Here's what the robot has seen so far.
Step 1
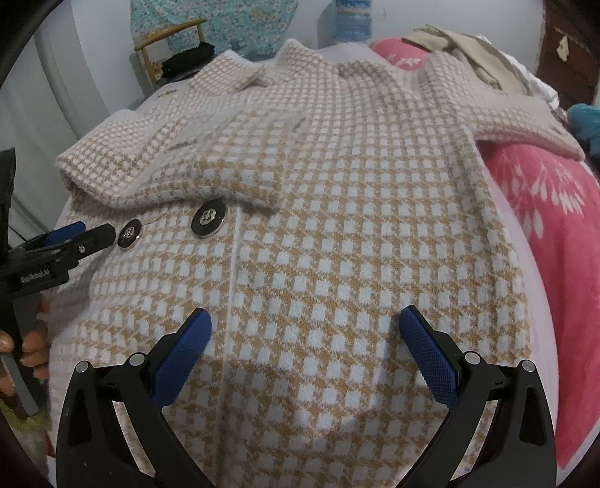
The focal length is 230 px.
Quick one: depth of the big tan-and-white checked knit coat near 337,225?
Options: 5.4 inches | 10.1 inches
5.4 inches
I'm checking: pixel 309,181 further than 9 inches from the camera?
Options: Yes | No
No
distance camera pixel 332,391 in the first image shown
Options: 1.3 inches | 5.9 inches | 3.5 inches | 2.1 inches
3.5 inches
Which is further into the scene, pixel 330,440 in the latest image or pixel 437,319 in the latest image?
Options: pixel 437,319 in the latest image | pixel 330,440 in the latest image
pixel 437,319 in the latest image
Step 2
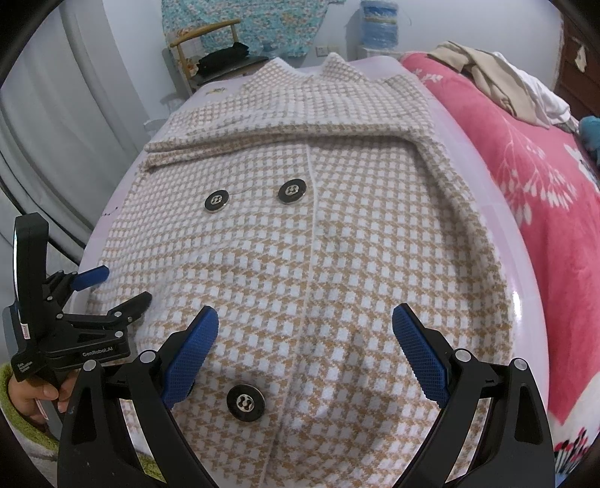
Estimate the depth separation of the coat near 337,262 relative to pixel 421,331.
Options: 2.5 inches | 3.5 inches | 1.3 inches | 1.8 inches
3.5 inches
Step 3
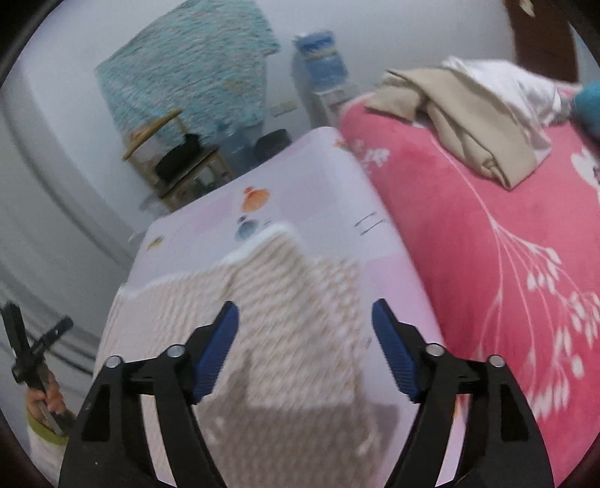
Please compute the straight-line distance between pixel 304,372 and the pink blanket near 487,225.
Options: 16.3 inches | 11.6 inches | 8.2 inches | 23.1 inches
8.2 inches
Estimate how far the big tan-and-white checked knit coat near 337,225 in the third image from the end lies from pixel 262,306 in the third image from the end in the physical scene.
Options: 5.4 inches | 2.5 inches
2.5 inches
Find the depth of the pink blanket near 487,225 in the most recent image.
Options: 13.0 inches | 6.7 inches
6.7 inches
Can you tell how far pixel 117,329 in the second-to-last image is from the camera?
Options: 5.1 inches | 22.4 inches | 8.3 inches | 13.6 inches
5.1 inches
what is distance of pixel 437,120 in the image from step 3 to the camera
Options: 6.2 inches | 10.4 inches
10.4 inches
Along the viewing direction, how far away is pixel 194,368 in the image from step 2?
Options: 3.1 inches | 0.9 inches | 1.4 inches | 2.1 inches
3.1 inches
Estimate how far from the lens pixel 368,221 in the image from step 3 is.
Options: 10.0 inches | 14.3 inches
10.0 inches
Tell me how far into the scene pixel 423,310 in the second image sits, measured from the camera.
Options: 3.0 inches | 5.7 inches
5.7 inches
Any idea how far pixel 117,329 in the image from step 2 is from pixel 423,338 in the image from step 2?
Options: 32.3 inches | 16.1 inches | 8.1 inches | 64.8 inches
8.1 inches
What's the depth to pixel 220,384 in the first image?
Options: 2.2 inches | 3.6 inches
3.6 inches
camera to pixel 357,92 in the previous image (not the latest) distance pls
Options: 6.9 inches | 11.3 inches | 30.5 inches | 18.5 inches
11.3 inches
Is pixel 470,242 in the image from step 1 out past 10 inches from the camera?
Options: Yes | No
No
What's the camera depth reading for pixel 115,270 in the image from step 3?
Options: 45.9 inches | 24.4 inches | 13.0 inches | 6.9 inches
45.9 inches
